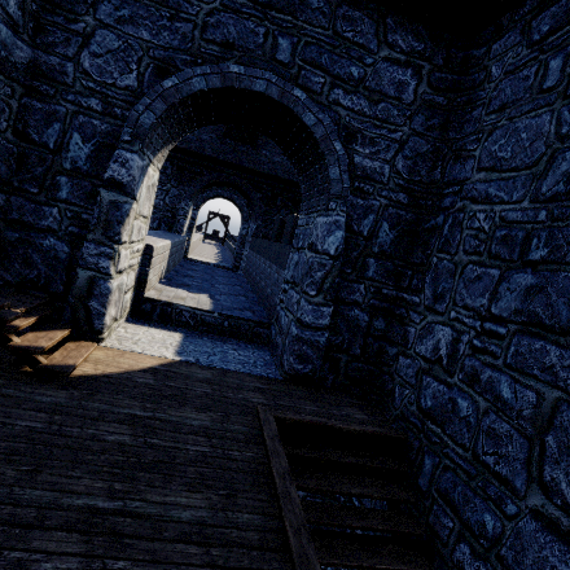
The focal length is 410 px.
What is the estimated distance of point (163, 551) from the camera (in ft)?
8.61

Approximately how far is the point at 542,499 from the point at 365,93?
5639 millimetres

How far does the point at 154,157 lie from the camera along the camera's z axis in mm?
6987

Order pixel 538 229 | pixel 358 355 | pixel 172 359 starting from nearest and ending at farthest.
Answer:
pixel 538 229
pixel 172 359
pixel 358 355

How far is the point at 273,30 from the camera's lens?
19.8 ft

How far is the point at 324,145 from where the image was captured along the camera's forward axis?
20.6 ft

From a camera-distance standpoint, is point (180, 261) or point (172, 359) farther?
point (180, 261)

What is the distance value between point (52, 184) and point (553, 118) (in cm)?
625

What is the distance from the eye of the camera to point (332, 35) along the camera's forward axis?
20.3 ft

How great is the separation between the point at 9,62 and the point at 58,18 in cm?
93

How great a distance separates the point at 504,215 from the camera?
15.9ft

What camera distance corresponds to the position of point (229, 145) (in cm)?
1711

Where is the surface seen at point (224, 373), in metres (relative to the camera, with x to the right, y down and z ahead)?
(-0.92, 1.37, 6.29)

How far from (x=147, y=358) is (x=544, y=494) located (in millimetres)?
5084

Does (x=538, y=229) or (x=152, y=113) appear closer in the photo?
(x=538, y=229)

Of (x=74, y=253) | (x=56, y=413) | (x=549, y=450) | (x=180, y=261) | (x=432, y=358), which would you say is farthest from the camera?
(x=180, y=261)

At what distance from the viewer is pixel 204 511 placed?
3.10m

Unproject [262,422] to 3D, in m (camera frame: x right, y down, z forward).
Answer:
(-0.26, 1.61, 4.73)

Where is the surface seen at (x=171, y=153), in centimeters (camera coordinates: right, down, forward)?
(-451, -520, 1684)

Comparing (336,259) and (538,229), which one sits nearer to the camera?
(538,229)

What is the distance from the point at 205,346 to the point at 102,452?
3.97 meters

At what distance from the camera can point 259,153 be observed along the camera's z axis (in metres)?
17.3

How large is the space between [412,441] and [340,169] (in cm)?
406
